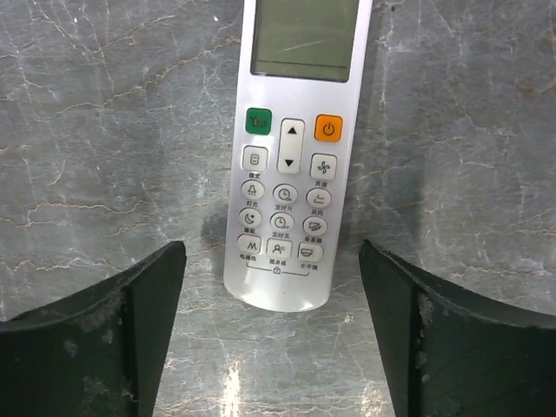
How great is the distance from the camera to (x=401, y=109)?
139mm

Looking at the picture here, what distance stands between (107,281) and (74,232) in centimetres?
9.9

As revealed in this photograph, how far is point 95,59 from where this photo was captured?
0.16 m

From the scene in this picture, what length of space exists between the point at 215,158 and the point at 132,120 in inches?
1.76

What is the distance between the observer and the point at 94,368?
76 millimetres

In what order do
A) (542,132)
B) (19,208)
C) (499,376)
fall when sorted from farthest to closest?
(19,208) → (542,132) → (499,376)

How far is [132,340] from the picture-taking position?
0.10 meters

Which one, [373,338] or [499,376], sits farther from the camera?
[373,338]

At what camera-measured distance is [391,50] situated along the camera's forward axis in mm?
135

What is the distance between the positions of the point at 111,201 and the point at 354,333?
13.8 cm

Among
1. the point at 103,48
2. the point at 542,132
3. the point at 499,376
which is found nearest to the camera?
the point at 499,376

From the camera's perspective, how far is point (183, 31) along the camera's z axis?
149 millimetres

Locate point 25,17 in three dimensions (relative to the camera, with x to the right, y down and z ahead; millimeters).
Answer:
(-120, -91, 161)

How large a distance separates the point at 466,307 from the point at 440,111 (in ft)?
0.29

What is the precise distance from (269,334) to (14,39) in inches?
7.58

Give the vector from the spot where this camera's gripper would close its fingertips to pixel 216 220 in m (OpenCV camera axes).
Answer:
(-0.027, -0.013, 0.015)

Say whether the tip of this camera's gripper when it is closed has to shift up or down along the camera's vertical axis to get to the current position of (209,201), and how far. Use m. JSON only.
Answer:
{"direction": "up", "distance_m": 0.022}

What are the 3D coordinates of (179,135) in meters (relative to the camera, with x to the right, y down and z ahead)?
(-0.045, -0.035, 0.159)

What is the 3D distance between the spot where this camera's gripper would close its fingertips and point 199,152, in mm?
57

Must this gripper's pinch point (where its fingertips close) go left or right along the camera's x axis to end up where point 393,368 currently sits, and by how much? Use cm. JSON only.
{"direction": "right", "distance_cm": 4.1}

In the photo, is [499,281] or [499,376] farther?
[499,281]

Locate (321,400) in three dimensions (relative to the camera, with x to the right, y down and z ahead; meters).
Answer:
(0.023, 0.099, 0.174)

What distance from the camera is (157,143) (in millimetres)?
162

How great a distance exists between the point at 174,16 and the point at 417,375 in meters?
0.17

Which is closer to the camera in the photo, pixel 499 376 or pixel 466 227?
pixel 499 376

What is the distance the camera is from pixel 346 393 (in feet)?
0.56

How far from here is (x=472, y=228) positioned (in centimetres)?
14.3
